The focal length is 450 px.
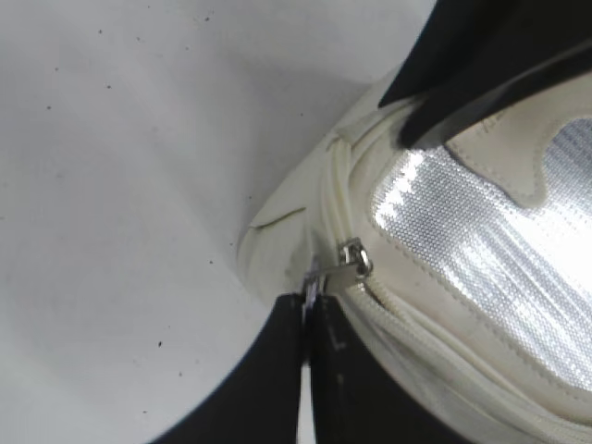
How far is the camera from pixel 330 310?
0.351ft

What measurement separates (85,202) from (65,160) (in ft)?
0.076

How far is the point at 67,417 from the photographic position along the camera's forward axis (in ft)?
0.700

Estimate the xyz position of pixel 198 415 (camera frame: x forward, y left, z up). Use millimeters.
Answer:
(68, 15, -31)

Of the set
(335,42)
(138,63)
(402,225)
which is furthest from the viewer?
(335,42)

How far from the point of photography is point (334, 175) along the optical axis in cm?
13.0

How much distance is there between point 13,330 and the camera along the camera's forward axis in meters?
0.211

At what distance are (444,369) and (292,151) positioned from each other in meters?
0.172

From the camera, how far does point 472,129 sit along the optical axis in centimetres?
14.8

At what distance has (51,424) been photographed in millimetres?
210

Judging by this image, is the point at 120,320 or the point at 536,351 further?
the point at 120,320

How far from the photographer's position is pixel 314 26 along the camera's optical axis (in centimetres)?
29.7

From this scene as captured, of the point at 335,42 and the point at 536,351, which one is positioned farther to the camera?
the point at 335,42

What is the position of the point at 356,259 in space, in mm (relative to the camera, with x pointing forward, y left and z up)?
(126, -17, -15)

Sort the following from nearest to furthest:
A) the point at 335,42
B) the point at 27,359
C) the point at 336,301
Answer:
the point at 336,301
the point at 27,359
the point at 335,42

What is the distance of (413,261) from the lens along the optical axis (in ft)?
0.440

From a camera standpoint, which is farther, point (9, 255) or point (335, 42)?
point (335, 42)

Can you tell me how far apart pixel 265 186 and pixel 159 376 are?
0.382ft

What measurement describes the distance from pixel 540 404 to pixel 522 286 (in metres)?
0.037

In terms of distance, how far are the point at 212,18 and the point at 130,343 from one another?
18.8cm

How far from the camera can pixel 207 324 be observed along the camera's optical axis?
243 mm

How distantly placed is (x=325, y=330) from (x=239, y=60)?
0.706ft

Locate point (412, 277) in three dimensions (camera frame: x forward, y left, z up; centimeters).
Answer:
(13.3, -3.4, -2.1)
